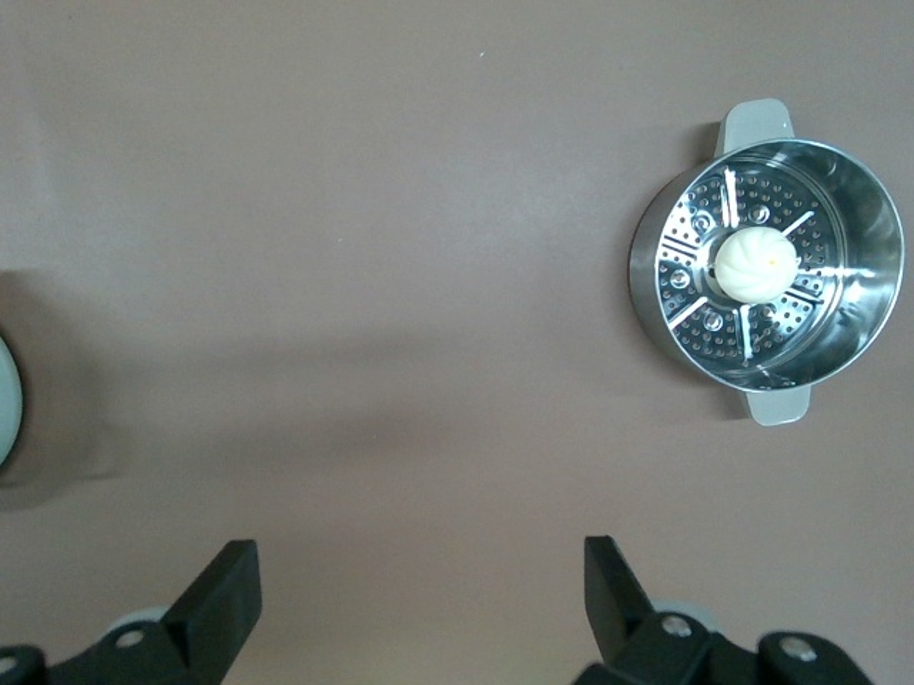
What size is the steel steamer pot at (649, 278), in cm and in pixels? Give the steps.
True span ≈ 24.8 cm
Endpoints: (685, 366), (853, 160)
Span in pixels = √((853 − 685)² + (366 − 160)²) = 266 px
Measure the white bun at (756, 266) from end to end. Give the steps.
True span ≈ 7.6 cm
Endpoints: (756, 227), (756, 303)
Span in pixels = 303 − 227 = 76 px
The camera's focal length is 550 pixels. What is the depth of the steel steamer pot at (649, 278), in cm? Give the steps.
Distance = focal length × true span ÷ span in pixels = 550 × 24.8 ÷ 266 = 51.3 cm
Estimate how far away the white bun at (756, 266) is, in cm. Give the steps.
Distance = focal length × true span ÷ span in pixels = 550 × 7.6 ÷ 76 = 55.0 cm
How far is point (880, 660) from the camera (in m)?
0.65
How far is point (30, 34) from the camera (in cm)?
54.3
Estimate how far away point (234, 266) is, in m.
0.58
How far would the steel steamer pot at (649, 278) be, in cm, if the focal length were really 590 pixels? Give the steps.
Distance = focal length × true span ÷ span in pixels = 590 × 24.8 ÷ 266 = 55.0 cm
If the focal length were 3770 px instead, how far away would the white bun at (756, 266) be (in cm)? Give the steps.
Distance = focal length × true span ÷ span in pixels = 3770 × 7.6 ÷ 76 = 377.0 cm
